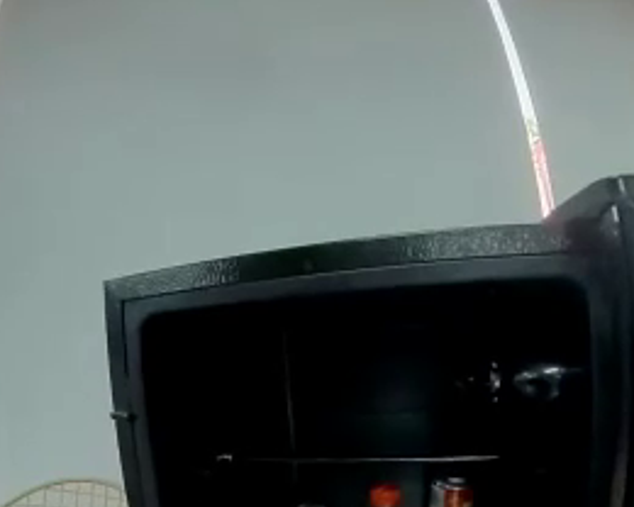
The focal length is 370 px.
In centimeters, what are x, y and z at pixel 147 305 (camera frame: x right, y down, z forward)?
(-13.0, 3.6, 26.5)

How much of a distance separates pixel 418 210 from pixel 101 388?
3.100 feet

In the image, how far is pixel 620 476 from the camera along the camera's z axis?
0.137 m

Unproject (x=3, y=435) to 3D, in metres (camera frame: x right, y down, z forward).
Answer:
(-0.903, 0.455, 0.750)

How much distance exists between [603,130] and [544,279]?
1299mm

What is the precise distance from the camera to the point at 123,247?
89.6 cm

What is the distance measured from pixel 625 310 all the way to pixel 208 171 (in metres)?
0.941

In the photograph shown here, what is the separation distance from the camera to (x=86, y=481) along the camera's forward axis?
2.385ft

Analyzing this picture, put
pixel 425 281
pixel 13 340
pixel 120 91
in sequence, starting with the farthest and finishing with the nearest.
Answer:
pixel 120 91 > pixel 13 340 > pixel 425 281

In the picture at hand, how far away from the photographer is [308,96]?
102.5 centimetres

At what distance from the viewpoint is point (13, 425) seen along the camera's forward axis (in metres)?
0.761

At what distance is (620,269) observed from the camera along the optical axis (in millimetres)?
161

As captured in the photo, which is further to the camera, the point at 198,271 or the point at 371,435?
the point at 371,435

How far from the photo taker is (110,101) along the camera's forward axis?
3.259 feet

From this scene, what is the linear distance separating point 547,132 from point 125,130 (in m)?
1.228

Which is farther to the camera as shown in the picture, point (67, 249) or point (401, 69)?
point (401, 69)

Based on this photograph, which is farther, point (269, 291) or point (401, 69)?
point (401, 69)

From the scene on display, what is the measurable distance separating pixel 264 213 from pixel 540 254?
779mm

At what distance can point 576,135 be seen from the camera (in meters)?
1.080

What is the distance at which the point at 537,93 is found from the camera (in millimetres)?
1103

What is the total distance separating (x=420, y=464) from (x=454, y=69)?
1.106m

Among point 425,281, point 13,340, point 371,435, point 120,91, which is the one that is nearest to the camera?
point 425,281

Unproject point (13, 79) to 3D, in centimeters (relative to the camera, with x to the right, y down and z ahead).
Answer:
(-97.2, -64.3, 100.9)
